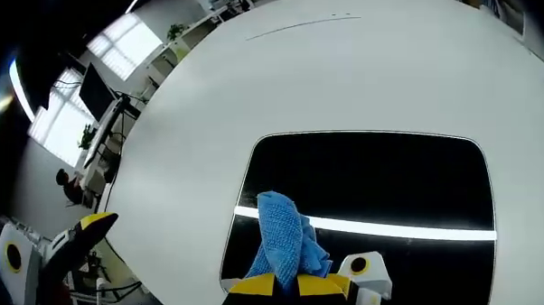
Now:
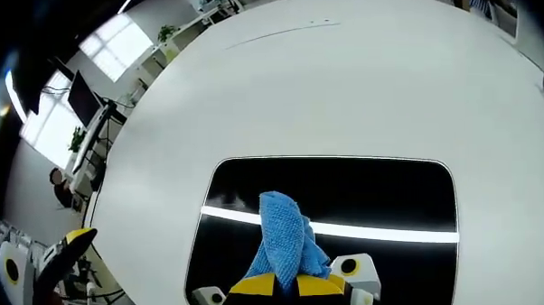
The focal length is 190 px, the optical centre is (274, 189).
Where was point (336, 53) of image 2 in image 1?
[359, 45]
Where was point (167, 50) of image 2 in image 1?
[177, 49]
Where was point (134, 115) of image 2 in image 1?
[148, 108]
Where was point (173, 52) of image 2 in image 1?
[182, 51]
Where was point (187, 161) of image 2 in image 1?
[215, 147]
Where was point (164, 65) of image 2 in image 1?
[174, 63]
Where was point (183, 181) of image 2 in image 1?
[212, 168]
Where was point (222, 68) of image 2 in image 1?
[243, 59]
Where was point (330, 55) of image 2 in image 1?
[353, 47]
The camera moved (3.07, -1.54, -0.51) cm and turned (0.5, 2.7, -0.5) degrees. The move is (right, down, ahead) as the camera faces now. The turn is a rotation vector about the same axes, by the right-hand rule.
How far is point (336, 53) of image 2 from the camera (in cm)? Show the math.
Same point in image 1: (359, 45)
Lens distortion: too large to triangulate
Estimated depth ≈ 22.8 cm
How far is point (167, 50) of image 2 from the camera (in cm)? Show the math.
Same point in image 1: (177, 49)
Lens distortion: too large to triangulate
Estimated depth ≈ 256.8 cm
